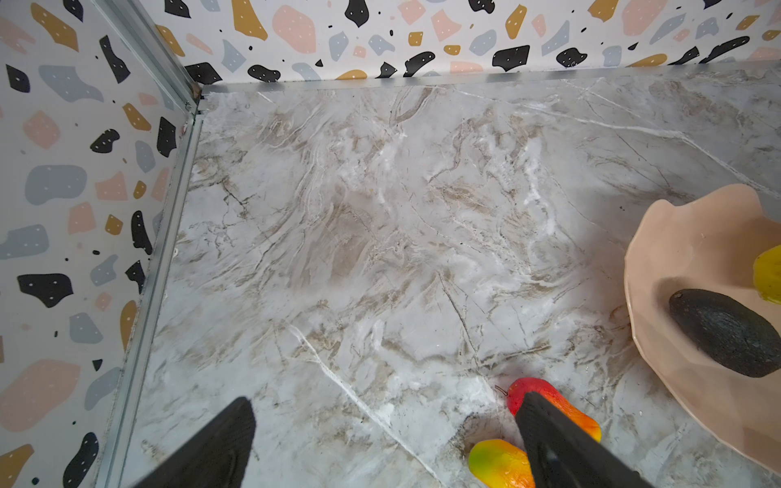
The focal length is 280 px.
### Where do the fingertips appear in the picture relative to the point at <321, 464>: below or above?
above

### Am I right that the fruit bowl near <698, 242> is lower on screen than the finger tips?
no

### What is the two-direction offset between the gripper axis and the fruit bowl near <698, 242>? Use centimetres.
35.2 to the right; 3.9 down

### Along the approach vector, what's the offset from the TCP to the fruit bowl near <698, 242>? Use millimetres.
214

